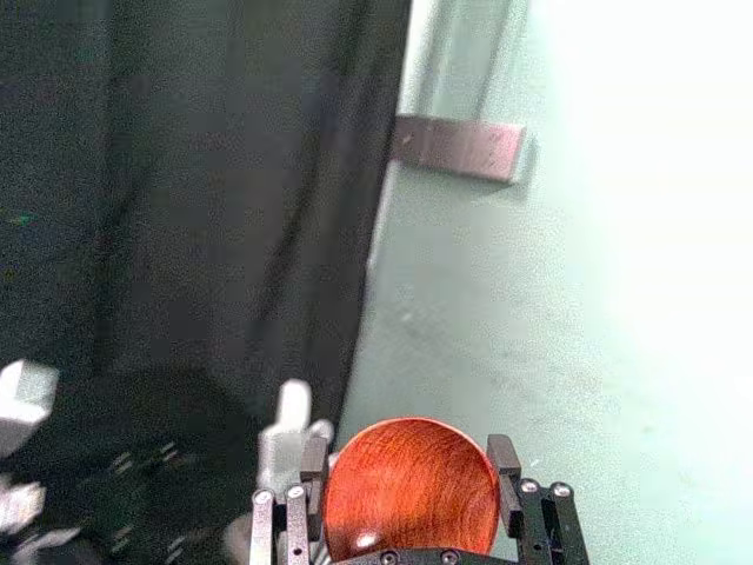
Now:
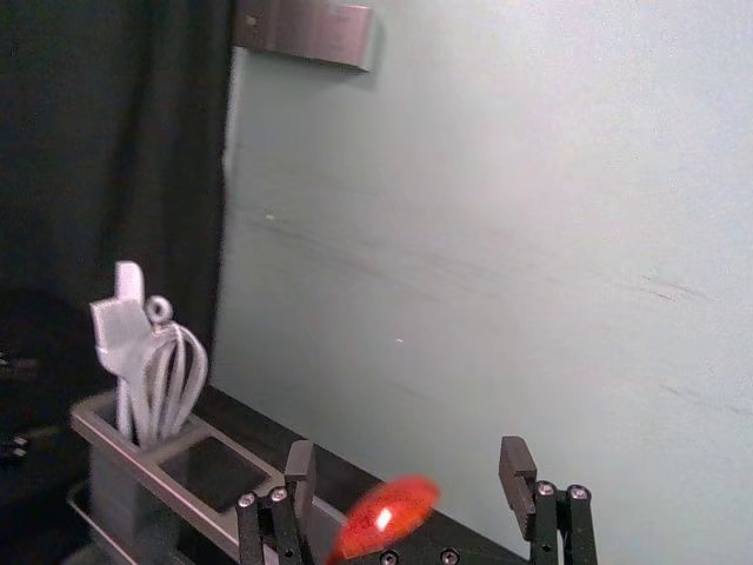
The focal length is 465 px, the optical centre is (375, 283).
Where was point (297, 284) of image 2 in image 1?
[428, 387]
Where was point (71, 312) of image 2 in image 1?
[220, 394]
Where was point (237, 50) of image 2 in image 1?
[391, 164]
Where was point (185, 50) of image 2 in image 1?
[345, 163]
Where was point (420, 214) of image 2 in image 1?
[568, 329]
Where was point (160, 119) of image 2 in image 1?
[317, 223]
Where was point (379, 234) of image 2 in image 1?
[520, 346]
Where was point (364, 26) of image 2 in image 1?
[516, 143]
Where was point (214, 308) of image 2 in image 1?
[343, 401]
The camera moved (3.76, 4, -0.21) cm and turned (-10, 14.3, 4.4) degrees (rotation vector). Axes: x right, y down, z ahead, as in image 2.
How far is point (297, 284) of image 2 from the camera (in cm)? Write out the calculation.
Same point in image 1: (428, 387)
Lens distortion: small
Corrected for the turn = (428, 387) rotated by (10, -14.3, -4.4) degrees = (316, 304)
Shift in y = 304 - 284 = 20 px
Pixels from centre = 304 - 283 = 21 px
Depth = (focal length × move down - pixels from centre × move ahead) / shift = (465 × 4 - 21 × (-0.21)) / 20 = (1860 - (-4.41)) / 20 = 1864.41 / 20 = 93.2 cm
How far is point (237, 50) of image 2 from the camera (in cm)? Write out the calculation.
Same point in image 1: (391, 164)
Lens distortion: small
Corrected for the turn = (391, 164) rotated by (10, -14.3, -4.4) degrees = (257, 71)
Shift in y = 71 - 50 = 21 px
Pixels from centre = 71 - 283 = -212 px
Depth = (focal length × move down - pixels from centre × move ahead) / shift = (465 × 4 - (-212) × (-0.21)) / 21 = (1860 - 44.52) / 21 = 1815.48 / 21 = 86.5 cm
